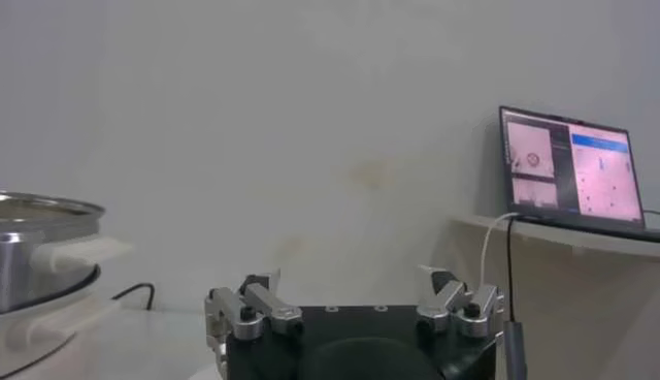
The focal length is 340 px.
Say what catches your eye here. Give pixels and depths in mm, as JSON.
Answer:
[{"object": "laptop", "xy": [572, 165], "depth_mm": 763}, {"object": "steamer", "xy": [41, 248], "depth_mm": 283}]

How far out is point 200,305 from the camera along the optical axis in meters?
0.687

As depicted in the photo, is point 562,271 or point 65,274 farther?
point 562,271

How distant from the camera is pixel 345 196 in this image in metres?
0.735

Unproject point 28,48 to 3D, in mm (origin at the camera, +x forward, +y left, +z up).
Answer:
(624, 563, 274)

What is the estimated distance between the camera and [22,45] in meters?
0.622

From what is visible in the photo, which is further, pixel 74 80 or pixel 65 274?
pixel 74 80

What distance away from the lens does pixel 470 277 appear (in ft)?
2.529

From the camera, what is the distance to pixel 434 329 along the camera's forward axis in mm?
150

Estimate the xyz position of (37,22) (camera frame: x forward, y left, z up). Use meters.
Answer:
(0.626, 0.548, 0.323)

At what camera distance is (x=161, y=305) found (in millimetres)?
674

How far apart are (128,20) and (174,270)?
49.7cm

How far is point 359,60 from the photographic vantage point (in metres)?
0.733

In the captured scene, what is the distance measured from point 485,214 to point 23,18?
3.317ft

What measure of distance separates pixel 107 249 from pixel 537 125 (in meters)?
0.835

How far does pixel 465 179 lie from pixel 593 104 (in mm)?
399

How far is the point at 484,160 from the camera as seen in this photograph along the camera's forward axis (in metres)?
0.789

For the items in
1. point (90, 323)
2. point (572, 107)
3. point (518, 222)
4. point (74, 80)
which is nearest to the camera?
point (90, 323)
